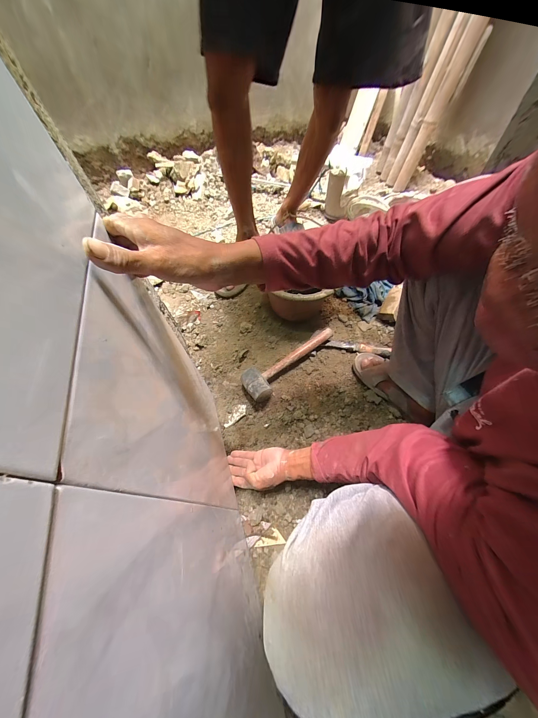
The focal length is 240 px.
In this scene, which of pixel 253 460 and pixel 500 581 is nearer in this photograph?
pixel 500 581

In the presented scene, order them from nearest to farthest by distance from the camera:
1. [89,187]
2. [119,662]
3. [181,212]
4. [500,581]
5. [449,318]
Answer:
[119,662], [500,581], [89,187], [449,318], [181,212]

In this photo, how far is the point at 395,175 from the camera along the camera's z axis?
3.929 ft

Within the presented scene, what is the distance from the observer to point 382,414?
0.62 m

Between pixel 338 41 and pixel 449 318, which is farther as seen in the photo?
pixel 338 41

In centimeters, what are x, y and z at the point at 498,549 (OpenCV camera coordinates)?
(14.7, 12.2, 15.3)

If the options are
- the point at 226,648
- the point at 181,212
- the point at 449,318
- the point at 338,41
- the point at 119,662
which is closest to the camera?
the point at 119,662

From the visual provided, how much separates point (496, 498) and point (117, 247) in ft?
1.25

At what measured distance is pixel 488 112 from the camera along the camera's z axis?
39.51 inches

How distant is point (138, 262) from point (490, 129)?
1.59 metres

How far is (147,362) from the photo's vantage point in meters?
0.28

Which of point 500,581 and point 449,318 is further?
point 449,318

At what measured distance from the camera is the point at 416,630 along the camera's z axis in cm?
16.3

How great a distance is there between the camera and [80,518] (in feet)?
0.41

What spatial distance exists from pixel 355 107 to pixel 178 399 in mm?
1560

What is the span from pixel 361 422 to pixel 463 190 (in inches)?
19.23

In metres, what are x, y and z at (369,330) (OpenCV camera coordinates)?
(0.313, -0.088, 0.744)

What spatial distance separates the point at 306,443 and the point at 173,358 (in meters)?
0.39

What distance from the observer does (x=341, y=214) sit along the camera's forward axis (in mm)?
1148

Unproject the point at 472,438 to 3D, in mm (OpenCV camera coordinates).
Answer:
(225, 88, 264)

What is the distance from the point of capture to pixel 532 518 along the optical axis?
0.489ft

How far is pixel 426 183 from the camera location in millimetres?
1210

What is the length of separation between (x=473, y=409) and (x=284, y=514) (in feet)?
1.43
